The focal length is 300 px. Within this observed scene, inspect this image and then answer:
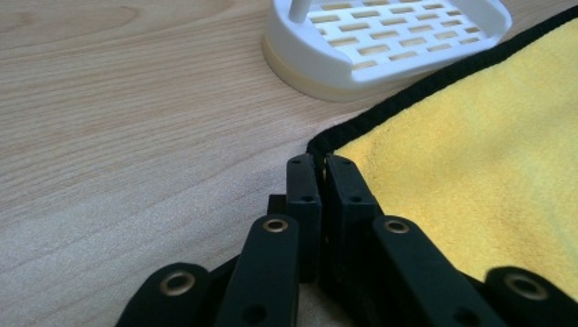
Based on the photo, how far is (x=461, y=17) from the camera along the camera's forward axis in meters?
0.201

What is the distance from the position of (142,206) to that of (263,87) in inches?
2.92

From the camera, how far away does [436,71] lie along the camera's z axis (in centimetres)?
16.8

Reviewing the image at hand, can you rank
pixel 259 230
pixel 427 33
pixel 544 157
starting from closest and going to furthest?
pixel 259 230 < pixel 544 157 < pixel 427 33

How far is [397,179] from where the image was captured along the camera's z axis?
11.0 cm

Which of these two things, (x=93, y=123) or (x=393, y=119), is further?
(x=393, y=119)

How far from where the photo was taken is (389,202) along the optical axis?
3.98 inches

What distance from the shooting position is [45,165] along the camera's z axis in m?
0.097

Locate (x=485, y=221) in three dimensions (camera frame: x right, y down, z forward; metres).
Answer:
(0.084, 0.025, 0.126)

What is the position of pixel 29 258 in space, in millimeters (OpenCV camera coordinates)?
(-73, 27, 83)

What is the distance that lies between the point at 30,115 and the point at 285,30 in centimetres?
10.1

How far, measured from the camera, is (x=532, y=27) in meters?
0.243

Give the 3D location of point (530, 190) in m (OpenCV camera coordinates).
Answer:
(0.114, 0.012, 0.139)

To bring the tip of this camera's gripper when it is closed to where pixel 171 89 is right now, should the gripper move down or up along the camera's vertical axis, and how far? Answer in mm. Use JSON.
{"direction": "up", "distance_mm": 39}

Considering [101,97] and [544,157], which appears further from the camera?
[544,157]

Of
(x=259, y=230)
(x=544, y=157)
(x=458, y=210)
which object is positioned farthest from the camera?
(x=544, y=157)

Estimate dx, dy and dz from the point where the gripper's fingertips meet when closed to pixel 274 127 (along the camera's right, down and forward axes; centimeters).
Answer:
(-1.6, -2.3, 1.5)

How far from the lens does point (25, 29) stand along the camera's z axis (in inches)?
4.81

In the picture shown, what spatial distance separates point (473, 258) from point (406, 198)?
2.9cm

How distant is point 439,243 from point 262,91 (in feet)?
0.311

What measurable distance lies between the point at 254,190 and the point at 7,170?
0.078 metres

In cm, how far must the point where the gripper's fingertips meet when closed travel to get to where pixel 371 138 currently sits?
3.2

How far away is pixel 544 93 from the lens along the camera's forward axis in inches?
7.39

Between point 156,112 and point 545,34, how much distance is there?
297mm

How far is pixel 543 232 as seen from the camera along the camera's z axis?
0.127m

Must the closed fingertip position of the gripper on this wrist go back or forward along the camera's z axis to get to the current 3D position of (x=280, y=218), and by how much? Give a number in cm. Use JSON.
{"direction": "back", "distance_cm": 4.1}
